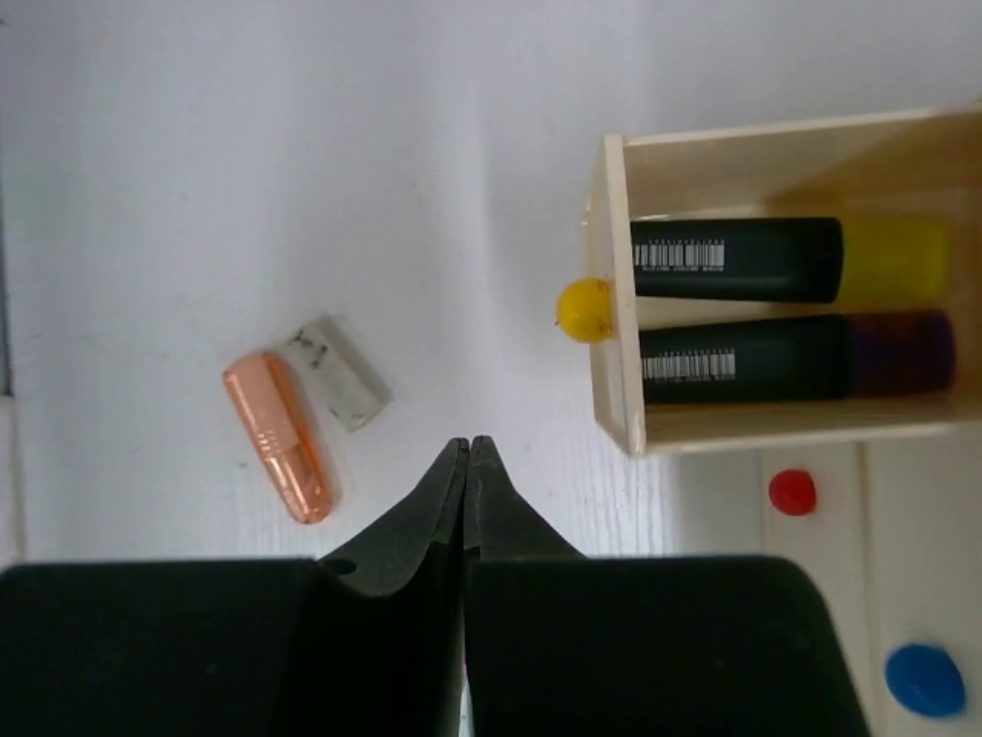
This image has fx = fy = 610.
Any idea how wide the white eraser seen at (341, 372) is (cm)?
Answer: Around 2.8 cm.
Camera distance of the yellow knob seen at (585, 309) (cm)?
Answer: Around 16.9 cm.
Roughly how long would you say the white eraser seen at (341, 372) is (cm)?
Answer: Around 5.4 cm.
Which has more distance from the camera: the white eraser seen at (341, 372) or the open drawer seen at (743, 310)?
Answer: The white eraser.
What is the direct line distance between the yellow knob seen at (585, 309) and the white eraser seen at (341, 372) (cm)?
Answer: Around 15.2 cm.
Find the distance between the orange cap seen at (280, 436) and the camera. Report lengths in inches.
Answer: Around 11.1 in.
